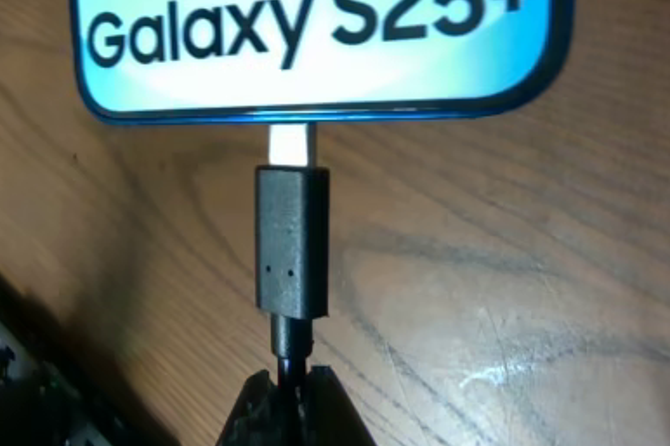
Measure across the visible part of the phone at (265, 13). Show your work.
Actual span ≈ 6.6 cm
Opposite edges: (72, 13), (571, 13)
Span in pixels = 571 - 72 = 499 px
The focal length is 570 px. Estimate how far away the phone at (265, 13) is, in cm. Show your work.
Distance = focal length × actual span / span in pixels = 570 × 6.6 / 499 = 7.5 cm
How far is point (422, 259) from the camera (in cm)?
24.2
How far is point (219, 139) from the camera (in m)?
0.317
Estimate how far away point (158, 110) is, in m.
0.080
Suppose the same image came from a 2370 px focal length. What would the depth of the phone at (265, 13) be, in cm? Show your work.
Distance = focal length × actual span / span in pixels = 2370 × 6.6 / 499 = 31.3 cm
